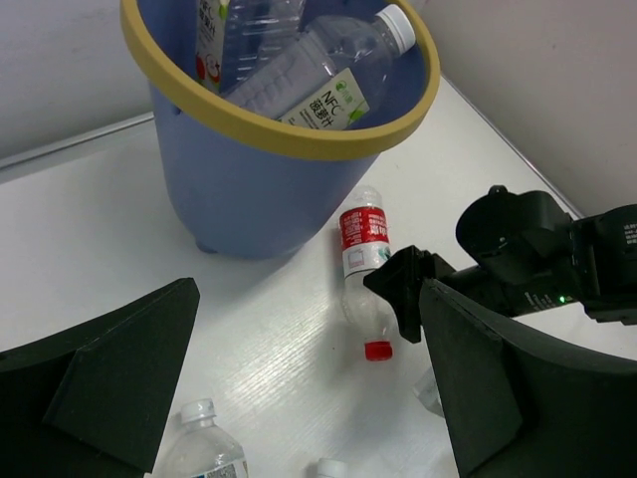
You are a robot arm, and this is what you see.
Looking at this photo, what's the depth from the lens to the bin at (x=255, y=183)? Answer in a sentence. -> In camera coordinates, the bin has a depth of 0.317 m.
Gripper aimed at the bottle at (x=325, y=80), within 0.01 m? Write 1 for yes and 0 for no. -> 0
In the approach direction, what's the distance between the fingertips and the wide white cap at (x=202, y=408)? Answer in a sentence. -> Along the tool axis, the wide white cap at (x=202, y=408) sits beyond the tool tip by 0.032 m.
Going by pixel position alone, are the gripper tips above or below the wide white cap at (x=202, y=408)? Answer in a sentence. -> The gripper tips appear above the wide white cap at (x=202, y=408) in the picture.
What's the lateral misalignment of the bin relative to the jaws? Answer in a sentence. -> Lining my fingers up with the bin takes a sideways move of 0.046 m left.
